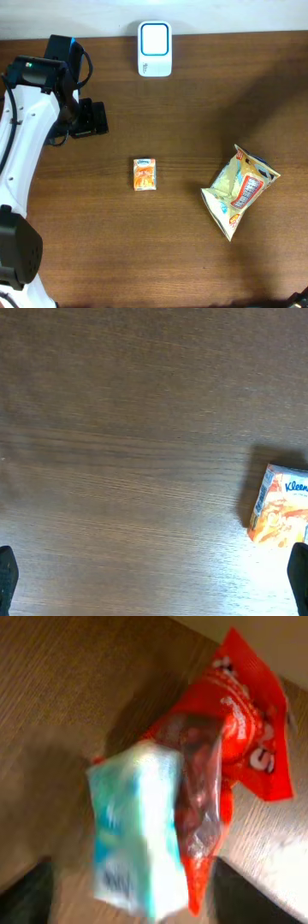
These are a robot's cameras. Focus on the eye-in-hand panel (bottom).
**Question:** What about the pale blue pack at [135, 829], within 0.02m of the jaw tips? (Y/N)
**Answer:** N.

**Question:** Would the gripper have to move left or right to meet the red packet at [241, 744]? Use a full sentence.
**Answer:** To bring the tool in line with the red packet at [241, 744], nudge it right.

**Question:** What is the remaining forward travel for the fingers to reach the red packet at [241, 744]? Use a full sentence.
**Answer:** In the pointing direction, the distance still to close between the jaws and the red packet at [241, 744] is 0.086m.

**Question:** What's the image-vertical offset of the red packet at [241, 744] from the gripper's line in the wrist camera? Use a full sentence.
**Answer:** Seen from the wrist camera, the red packet at [241, 744] sits off the gripper axis vertically, at 0.015m up.

